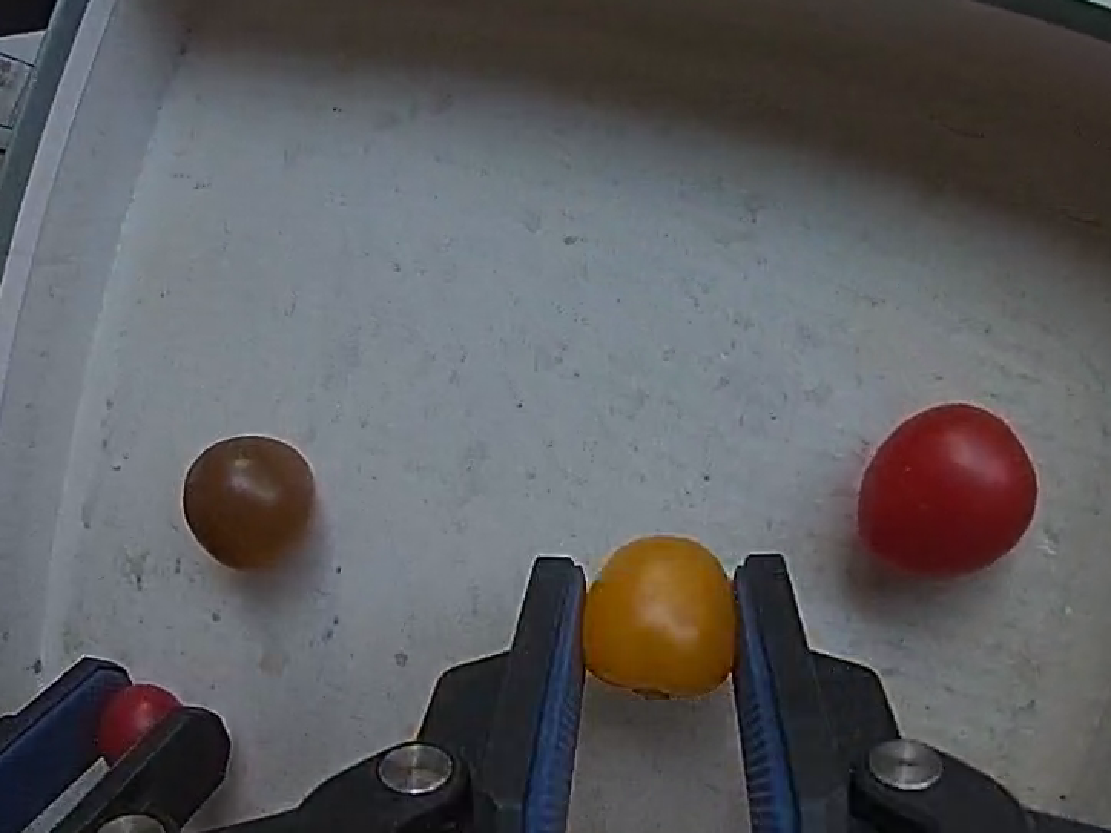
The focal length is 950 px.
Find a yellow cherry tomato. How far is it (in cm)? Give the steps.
Position in the image: (662, 602)
Edges: (659, 537), (659, 694)
Size in pixels = 694 − 537 = 157 px
Actual size ≈ 2.0 cm
Depth = focal length × actual size ÷ size in pixels = 950 × 2.0 ÷ 157 = 12.1 cm
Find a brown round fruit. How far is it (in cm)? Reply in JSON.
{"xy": [244, 497], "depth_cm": 13.9}
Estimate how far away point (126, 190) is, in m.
0.175
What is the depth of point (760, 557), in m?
0.120
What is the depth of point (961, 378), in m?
0.130
